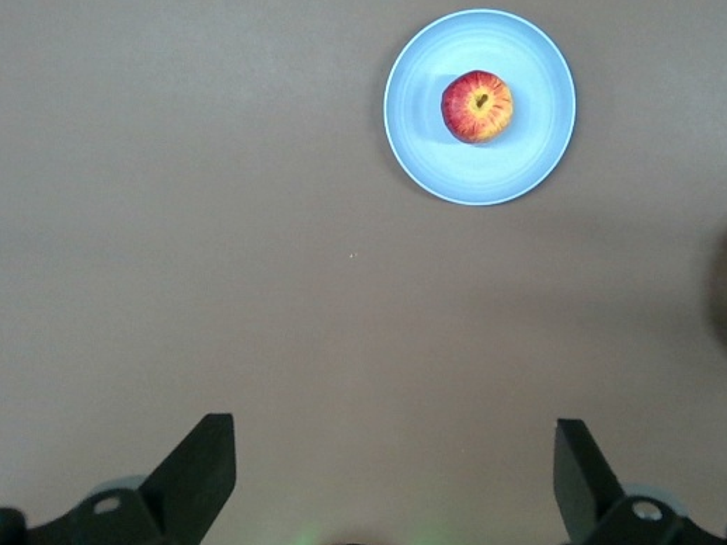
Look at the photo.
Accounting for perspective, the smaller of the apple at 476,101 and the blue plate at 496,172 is the apple.
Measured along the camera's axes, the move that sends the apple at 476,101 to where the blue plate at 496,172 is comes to 0.028 metres right, 0.057 metres down and 0.075 metres forward.
